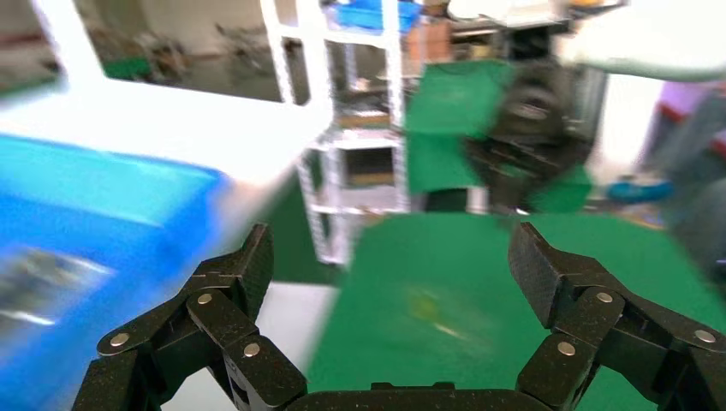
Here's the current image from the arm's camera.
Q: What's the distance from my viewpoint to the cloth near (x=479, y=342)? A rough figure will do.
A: ~0.55 meters
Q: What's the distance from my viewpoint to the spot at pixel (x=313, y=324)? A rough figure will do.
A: ~0.75 meters
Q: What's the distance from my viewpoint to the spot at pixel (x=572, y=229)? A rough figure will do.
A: ~0.75 meters
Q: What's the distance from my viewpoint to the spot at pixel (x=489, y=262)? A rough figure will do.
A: ~0.69 meters
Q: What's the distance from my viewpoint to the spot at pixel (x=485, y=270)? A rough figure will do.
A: ~0.68 meters
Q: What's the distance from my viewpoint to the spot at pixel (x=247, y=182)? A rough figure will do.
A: ~0.45 meters
